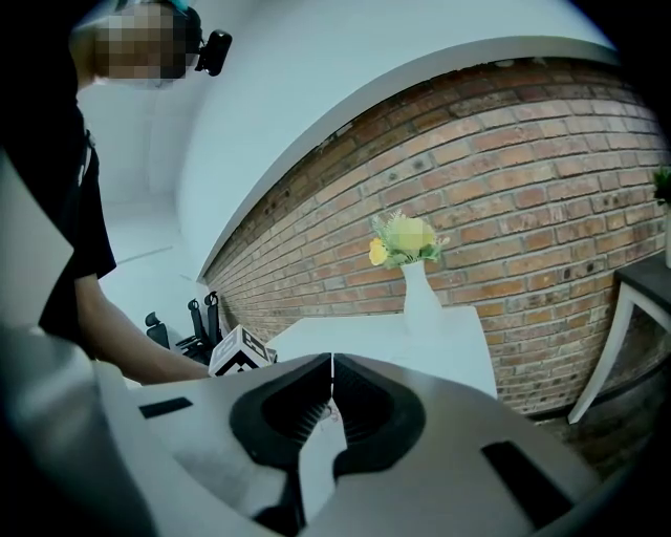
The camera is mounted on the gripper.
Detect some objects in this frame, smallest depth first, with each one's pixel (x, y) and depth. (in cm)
1. yellow flower bouquet: [401, 240], 32.5 cm
2. white vase: [423, 309], 34.2 cm
3. black office chair: [215, 335], 143.4 cm

